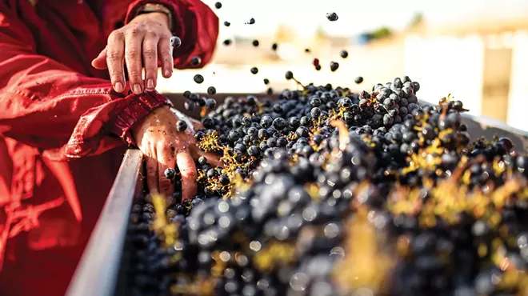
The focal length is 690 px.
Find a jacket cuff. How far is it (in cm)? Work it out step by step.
Pixel: (136, 114)
Edges: (114, 134), (158, 93)
Apparent span = sqrt((158 - 114)**2 + (134 - 93)**2) = 60 px
Actual span ~ 10.3 cm
Depth = focal length * actual span / apparent span = 690 * 10.3 / 60 = 118.5 cm
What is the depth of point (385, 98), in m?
1.035
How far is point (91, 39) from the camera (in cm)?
148.5
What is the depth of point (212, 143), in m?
1.134
